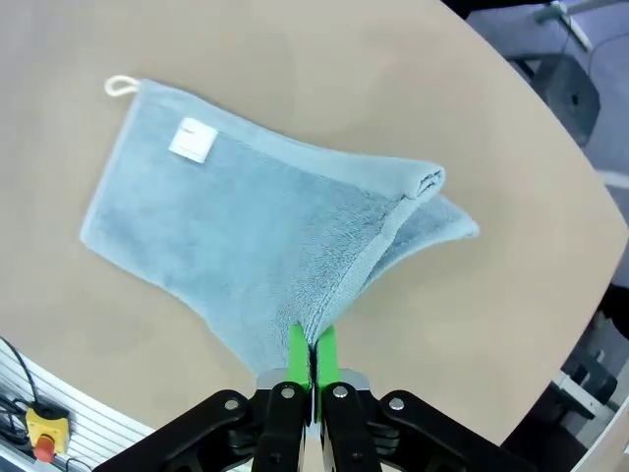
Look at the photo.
Q1. farther from camera: the towel at (257, 226) or the spot at pixel (575, 185)?
[1] the spot at pixel (575, 185) [2] the towel at (257, 226)
A1. 1

Q2. Which is farther away in this picture, the spot at pixel (504, 103) or the spot at pixel (564, 45)?
[1] the spot at pixel (564, 45) [2] the spot at pixel (504, 103)
A2. 1

Q3. Between the spot at pixel (82, 225) and the spot at pixel (485, 164), how much farther out is the latter?
[1] 0.057 m [2] 0.084 m
A3. 1

Q4. Is the spot at pixel (198, 139) in excess of 0.5 m from the lens?
[1] No [2] Yes
A4. 1

Q5. i need the depth for the spot at pixel (130, 348)
[1] 0.162 m [2] 0.078 m [3] 0.038 m [4] 0.335 m
A5. 4

Q6. How far does the towel at (257, 226) sit from the spot at pixel (485, 164)?
[1] 0.438 m [2] 0.251 m [3] 0.765 m [4] 0.144 m
A6. 2

